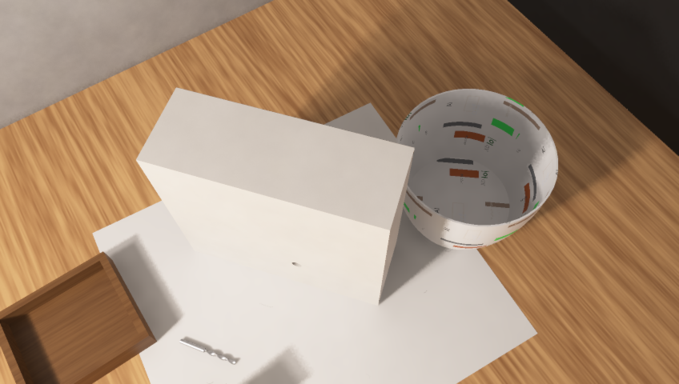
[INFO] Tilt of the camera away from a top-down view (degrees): 28
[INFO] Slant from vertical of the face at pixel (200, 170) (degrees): 90
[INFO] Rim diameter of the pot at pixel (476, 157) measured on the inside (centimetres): 14.9
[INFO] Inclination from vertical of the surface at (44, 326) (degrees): 90
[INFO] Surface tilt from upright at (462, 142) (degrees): 17
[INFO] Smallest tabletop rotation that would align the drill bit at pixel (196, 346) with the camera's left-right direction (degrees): 21
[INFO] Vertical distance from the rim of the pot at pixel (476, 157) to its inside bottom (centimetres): 10.0
